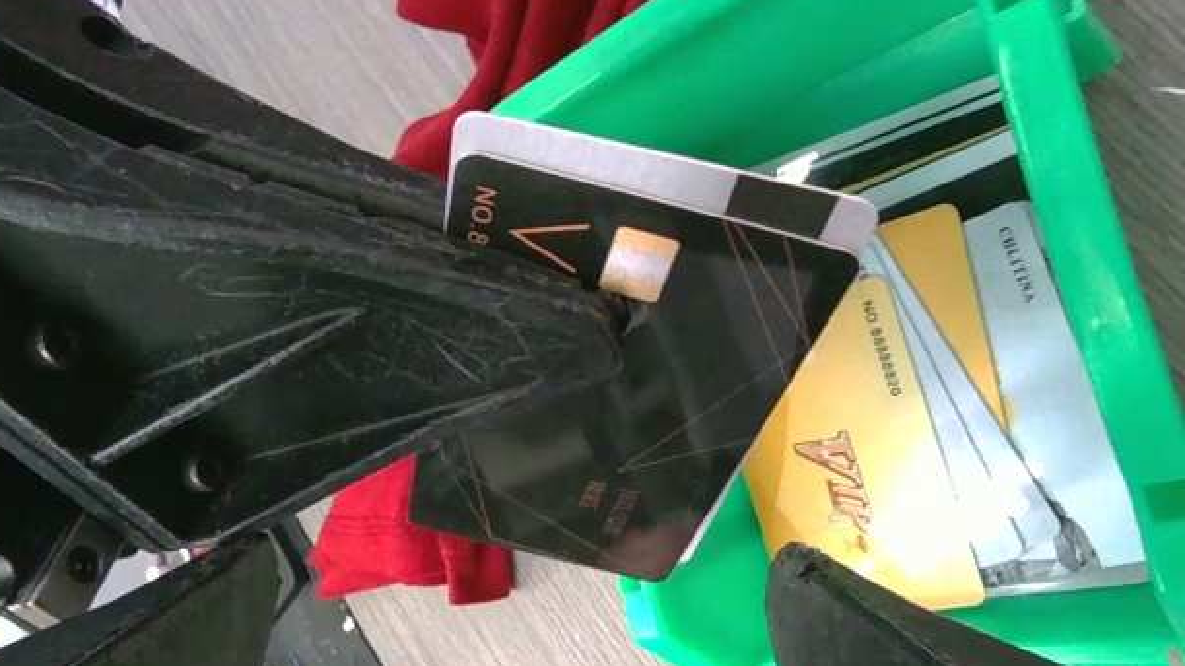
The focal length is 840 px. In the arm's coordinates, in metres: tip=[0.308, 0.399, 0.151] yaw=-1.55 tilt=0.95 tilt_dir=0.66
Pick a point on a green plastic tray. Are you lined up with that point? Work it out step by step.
Green plastic tray: pixel (750, 65)
Where the gripper would land if it went straight down: (558, 544)
Gap right in the image ≈ 0.000 m
Gap up in the image ≈ 0.102 m
Image right, in the arm's axes = (cos(yaw), sin(yaw)) = (cos(-1.55), sin(-1.55)) = (0.021, -1.000)
Image up, in the arm's axes = (-sin(yaw), cos(yaw)) = (1.000, 0.021)
Move = gap right × image right + gap up × image up = 0.000 × (0.021, -1.000) + 0.102 × (1.000, 0.021) = (0.102, 0.002) m
Target = tip + move = (0.308, 0.399) + (0.102, 0.002) = (0.410, 0.401) m
Length of the move = √(0.102² + 0.002²) = 0.102 m
Lined up (within 0.02 m)? 0.102 ≥ 0.02, so no
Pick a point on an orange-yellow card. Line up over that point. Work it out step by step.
Orange-yellow card: pixel (847, 472)
Where the gripper would land if it went straight down: (558, 544)
Gap right in the image ≈ 0.020 m
Gap up in the image ≈ 0.002 m
Image right, in the arm's axes = (cos(yaw), sin(yaw)) = (cos(-1.55), sin(-1.55)) = (0.021, -1.000)
Image up, in the arm's axes = (-sin(yaw), cos(yaw)) = (1.000, 0.021)
Move = gap right × image right + gap up × image up = 0.020 × (0.021, -1.000) + 0.002 × (1.000, 0.021) = (0.002, -0.020) m
Target = tip + move = (0.308, 0.399) + (0.002, -0.020) = (0.310, 0.379) m
Length of the move = √(0.002² + (-0.020)²) = 0.02010 m
Lined up before the move (within 0.02 m)? 0.02010 ≥ 0.02, so no
